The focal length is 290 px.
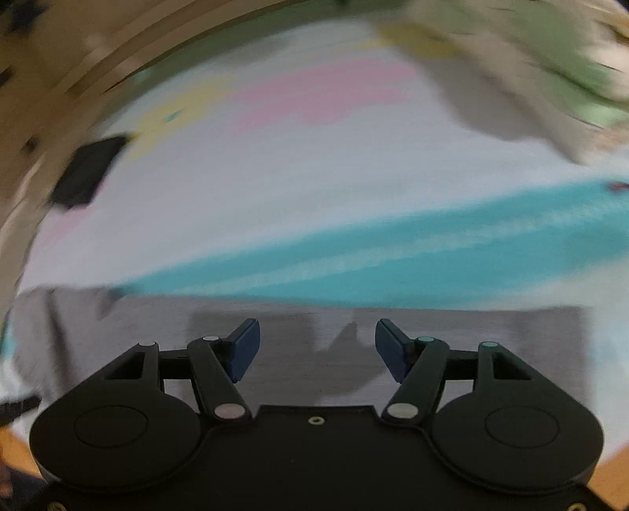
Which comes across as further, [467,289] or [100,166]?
[100,166]

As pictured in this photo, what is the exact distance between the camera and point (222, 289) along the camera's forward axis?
0.22m

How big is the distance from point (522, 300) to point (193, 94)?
57.7cm

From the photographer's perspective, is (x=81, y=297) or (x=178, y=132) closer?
(x=81, y=297)

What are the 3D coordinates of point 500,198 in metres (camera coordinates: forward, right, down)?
(0.192, 0.140, -0.052)

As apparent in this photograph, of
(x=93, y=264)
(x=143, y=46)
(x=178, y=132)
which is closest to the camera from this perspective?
(x=93, y=264)

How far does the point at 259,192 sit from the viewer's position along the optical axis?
0.849 ft

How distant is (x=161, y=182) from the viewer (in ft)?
1.05

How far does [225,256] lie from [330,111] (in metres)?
0.20

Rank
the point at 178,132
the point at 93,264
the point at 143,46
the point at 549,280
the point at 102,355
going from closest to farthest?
the point at 549,280 → the point at 102,355 → the point at 93,264 → the point at 178,132 → the point at 143,46

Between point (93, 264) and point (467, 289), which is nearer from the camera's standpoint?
point (467, 289)

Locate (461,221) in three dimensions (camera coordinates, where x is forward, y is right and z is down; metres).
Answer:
(0.193, 0.102, -0.032)

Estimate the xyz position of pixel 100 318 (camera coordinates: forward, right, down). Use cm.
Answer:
(23.5, -22.4, 5.4)

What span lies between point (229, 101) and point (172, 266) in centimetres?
28.4

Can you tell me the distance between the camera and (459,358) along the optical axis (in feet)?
0.27

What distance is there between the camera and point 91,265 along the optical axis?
0.28 metres

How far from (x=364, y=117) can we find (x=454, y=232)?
164mm

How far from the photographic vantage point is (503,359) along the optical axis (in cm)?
7.7

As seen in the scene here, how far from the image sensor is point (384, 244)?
0.20 m

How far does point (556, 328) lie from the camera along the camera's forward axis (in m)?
0.14

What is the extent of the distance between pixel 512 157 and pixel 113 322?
0.40 m

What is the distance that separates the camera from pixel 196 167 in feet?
1.02

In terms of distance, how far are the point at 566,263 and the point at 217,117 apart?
436mm
